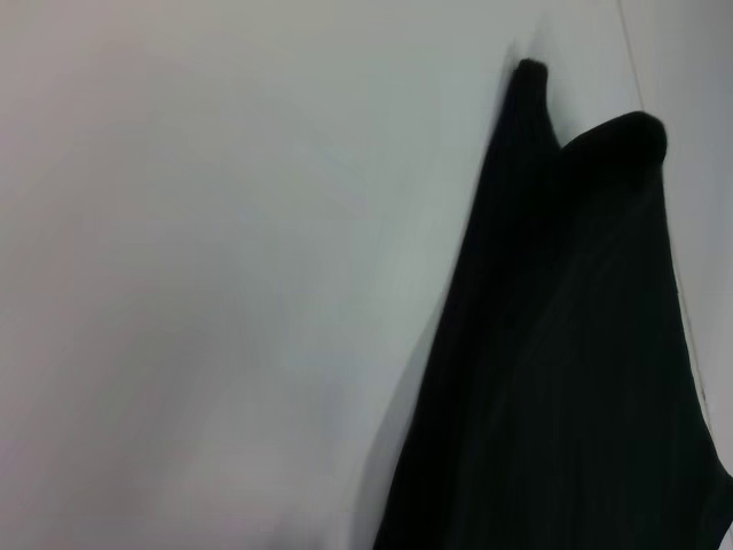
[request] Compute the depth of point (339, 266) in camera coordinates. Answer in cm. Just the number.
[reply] 19.7
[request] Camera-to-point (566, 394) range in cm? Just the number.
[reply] 33.4
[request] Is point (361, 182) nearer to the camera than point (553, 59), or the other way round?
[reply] point (361, 182)
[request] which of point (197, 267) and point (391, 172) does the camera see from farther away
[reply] point (391, 172)
